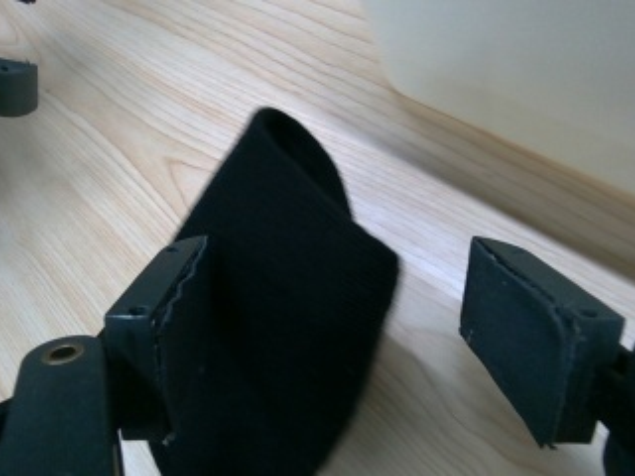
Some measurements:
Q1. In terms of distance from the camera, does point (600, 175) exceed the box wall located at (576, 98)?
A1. Yes.

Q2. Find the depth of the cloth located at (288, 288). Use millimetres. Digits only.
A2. 95

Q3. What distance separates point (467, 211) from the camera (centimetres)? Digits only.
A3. 14.4

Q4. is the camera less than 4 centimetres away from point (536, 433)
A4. No.

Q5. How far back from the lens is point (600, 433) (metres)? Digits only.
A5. 0.095

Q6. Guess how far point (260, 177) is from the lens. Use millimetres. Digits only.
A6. 98

